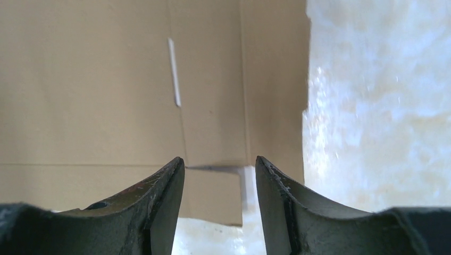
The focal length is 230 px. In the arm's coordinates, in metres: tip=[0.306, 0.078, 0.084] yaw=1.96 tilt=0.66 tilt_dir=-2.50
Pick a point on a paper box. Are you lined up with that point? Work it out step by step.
Paper box: pixel (117, 85)
Going straight down, the gripper lands at: (234, 134)
Offset right in the image ≈ -0.115 m
Offset up in the image ≈ 0.044 m
Image right, in the arm's axes = (cos(yaw), sin(yaw)) = (cos(1.96), sin(1.96)) = (-0.379, 0.925)
Image up, in the arm's axes = (-sin(yaw), cos(yaw)) = (-0.925, -0.379)
Move = offset right × image right + offset up × image up = -0.115 × (-0.379, 0.925) + 0.044 × (-0.925, -0.379) = (0.003, -0.123) m
New position = tip + move = (0.306, 0.078) + (0.003, -0.123) = (0.309, -0.045) m
Length of the move = √(0.003² + (-0.123)²) = 0.123 m
Lined up (within 0.02 m)? 0.123 ≥ 0.02, so no
